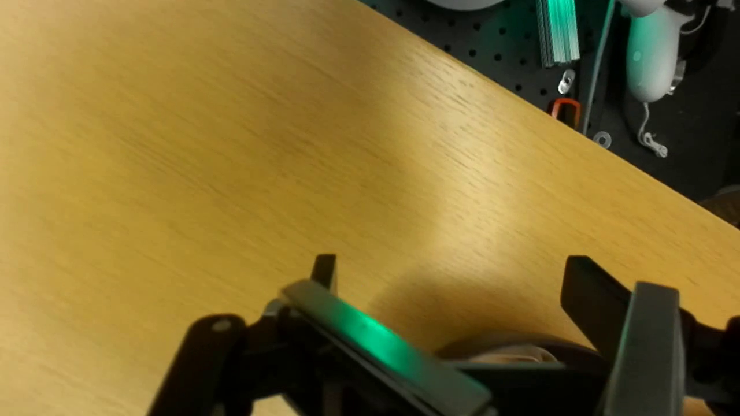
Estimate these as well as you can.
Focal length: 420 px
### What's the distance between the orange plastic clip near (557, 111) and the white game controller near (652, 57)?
8.9 cm

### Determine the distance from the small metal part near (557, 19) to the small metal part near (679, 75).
14.8 cm

